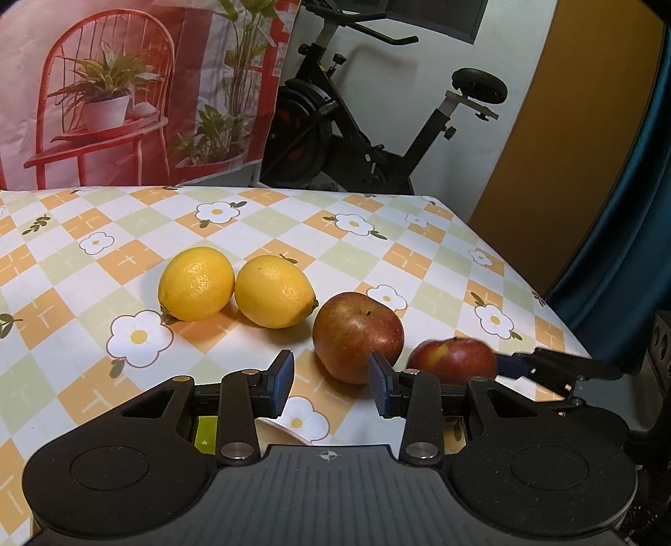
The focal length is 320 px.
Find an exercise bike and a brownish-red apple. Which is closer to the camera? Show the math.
Exercise bike: at (304, 146), depth ~ 125.8 cm
Brownish-red apple: at (352, 325), depth ~ 20.5 cm
Comparison: 20.5 < 125.8
Closer: brownish-red apple
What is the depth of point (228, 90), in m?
0.90
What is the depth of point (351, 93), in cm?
130.9
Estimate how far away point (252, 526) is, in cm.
4.0
